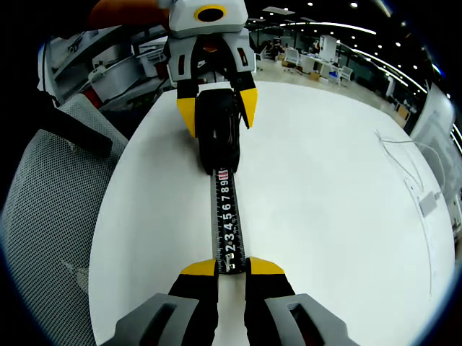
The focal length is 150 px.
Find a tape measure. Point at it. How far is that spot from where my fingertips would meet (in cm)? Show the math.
Where the fingertips would meet: at (237, 252), depth ≈ 12.5 cm
Tape measure: at (225, 212), depth ≈ 14.1 cm
Forward = object depth - fingertip depth = 14.1 - 12.5 = 1.6 cm
Right of the fingertips ≈ -1.1 cm
Down from the fingertips ≈ -3.5 cm
Straight-line distance = √(forward² + right² + down²) = √(1.6² + (-1.1)² + (-3.5)²) = 4.0 cm
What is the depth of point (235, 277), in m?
0.11
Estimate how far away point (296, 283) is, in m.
0.10
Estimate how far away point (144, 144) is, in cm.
22.2
